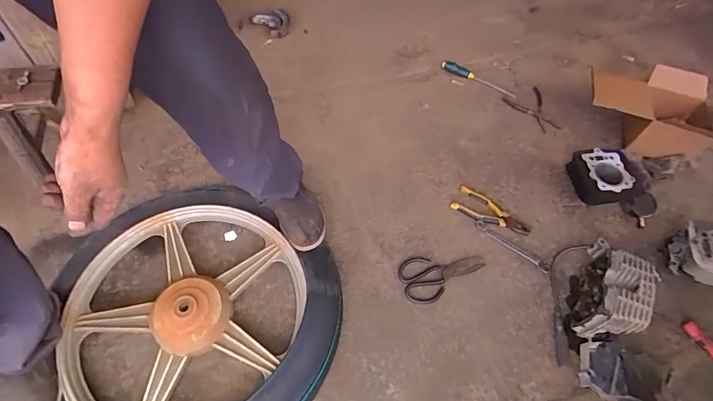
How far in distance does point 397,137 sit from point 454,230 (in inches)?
13.04

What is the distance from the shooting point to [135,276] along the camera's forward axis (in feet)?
2.896

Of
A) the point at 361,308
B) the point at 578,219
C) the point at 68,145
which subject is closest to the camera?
the point at 68,145

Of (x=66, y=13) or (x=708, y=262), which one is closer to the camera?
(x=66, y=13)

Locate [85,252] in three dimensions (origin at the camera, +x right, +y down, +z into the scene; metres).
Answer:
(-0.584, 0.111, 0.859)

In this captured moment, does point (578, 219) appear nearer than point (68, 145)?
No

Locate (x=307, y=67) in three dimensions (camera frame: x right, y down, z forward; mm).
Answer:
(-153, -421, 1262)

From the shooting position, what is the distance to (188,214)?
2.995ft

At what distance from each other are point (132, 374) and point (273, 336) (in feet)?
0.894

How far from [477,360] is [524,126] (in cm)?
69.5

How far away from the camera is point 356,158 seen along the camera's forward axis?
109.7cm

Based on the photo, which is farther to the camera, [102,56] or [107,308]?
[107,308]

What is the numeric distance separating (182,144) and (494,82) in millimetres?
961

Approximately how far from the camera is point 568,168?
1060 mm

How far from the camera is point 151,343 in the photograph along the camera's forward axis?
31.90 inches

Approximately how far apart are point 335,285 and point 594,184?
0.686 m

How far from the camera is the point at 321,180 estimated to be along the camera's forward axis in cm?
104.1

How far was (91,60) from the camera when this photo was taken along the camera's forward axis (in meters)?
0.389

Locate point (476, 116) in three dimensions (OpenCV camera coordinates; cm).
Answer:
(36.0, -25.2, 119.9)

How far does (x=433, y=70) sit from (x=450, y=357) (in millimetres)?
877

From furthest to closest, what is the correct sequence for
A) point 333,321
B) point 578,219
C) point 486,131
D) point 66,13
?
point 486,131
point 578,219
point 333,321
point 66,13

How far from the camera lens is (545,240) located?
3.250ft

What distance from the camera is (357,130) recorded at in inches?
45.53
